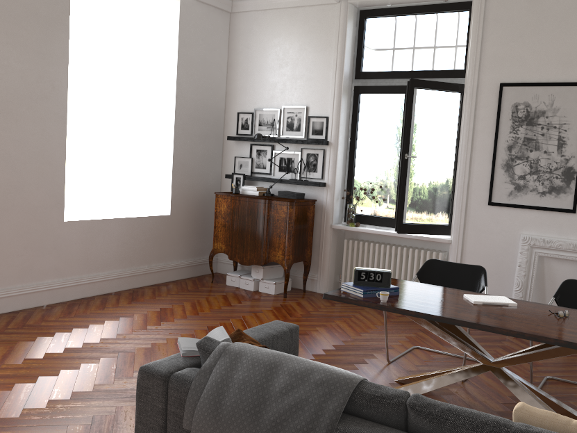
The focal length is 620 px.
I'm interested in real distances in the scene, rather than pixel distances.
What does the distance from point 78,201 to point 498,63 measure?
19.4 meters

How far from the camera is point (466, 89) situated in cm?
685

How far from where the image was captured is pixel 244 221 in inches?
304

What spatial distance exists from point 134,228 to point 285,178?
206cm

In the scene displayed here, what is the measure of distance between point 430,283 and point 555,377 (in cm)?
128

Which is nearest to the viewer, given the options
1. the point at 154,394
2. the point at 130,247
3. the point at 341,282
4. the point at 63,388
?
the point at 154,394

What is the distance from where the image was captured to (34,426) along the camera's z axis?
3.69 metres

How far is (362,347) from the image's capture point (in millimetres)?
5718

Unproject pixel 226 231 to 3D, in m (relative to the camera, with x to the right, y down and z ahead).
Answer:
(-0.81, 0.19, 7.96)

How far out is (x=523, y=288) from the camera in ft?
21.3

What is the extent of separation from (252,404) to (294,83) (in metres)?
5.98

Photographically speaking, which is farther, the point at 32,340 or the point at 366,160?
the point at 366,160

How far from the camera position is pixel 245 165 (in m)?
8.47

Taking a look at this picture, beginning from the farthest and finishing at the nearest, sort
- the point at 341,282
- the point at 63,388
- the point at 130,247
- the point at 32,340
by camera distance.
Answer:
the point at 341,282 > the point at 130,247 > the point at 32,340 > the point at 63,388

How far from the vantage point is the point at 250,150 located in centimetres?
844

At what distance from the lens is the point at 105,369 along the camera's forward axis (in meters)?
4.72

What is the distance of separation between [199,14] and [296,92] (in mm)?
1615

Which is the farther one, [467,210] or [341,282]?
[341,282]

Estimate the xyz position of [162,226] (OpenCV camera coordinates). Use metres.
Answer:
(-1.62, 0.13, 7.86)

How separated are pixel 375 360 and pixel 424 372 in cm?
45

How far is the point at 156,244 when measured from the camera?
7806mm

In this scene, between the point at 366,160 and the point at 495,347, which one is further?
the point at 366,160

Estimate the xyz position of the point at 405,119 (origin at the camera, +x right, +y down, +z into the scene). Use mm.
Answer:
(1316, -1096, 6960)
